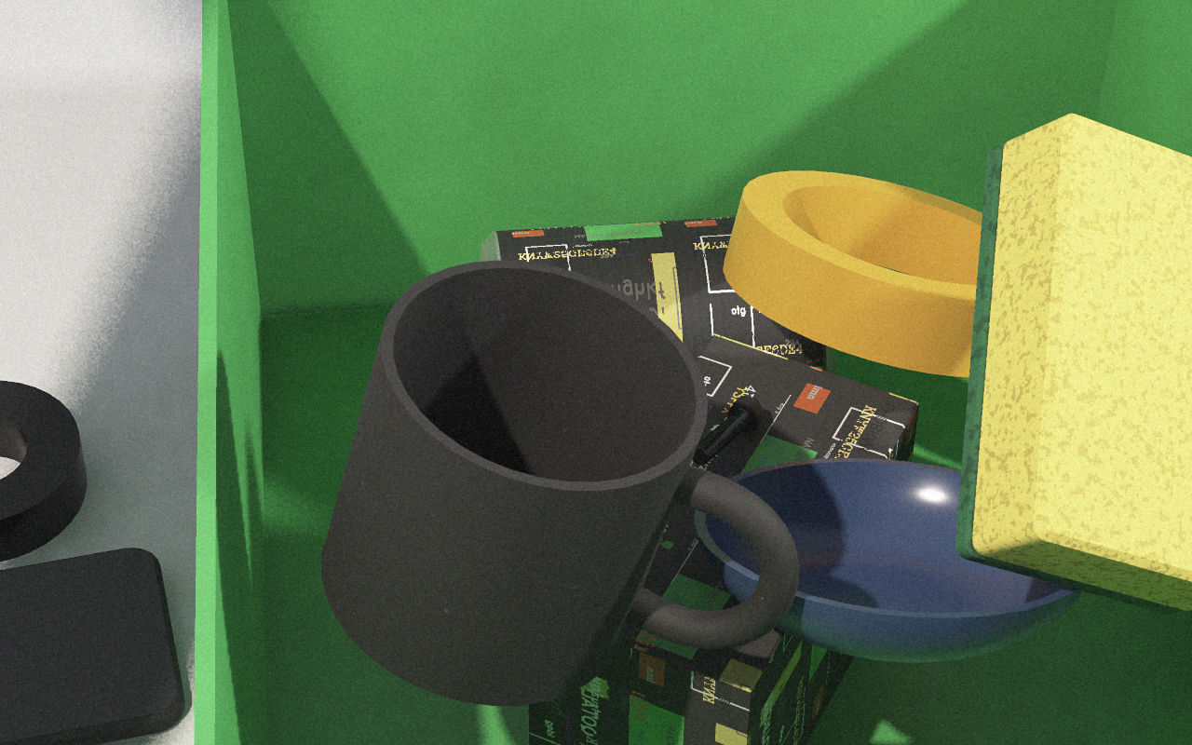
measured distance the mug at (507, 544) to the bolt at (731, 427) ... 15 centimetres
the bolt at (731, 427) depth estimate ... 77 centimetres
the mug at (507, 544) camera range ... 64 centimetres
Distance (pixel (1070, 143), the bowl at (882, 562)) ... 14 centimetres
estimated depth of the bowl at (882, 562) ... 75 centimetres
which farther pixel (1070, 143) vs pixel (968, 738) ... pixel (968, 738)
distance camera to pixel (358, 385) ... 91 centimetres
line length pixel (602, 62) to pixel (358, 385) ... 14 centimetres
